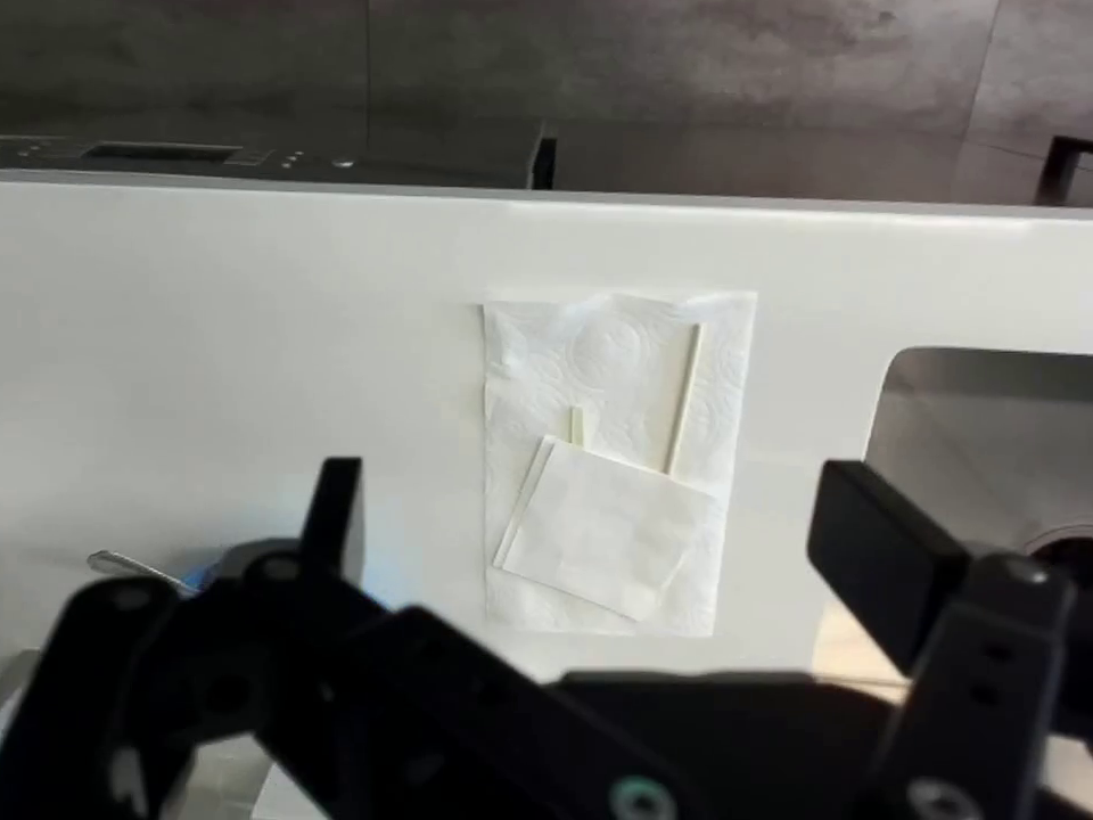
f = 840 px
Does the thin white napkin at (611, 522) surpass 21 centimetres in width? No.
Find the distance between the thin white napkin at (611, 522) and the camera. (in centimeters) Close to 61.9 centimetres.
